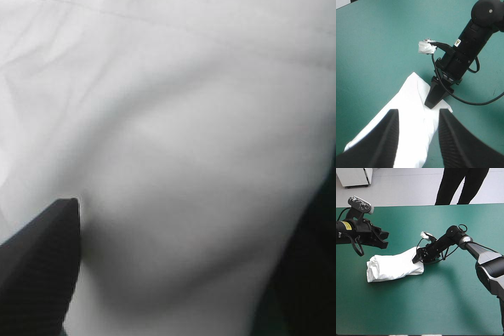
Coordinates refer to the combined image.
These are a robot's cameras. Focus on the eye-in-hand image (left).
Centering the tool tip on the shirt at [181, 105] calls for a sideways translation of 0.1 centimeters to the right.
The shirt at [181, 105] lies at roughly 10.1 centimeters from the camera.
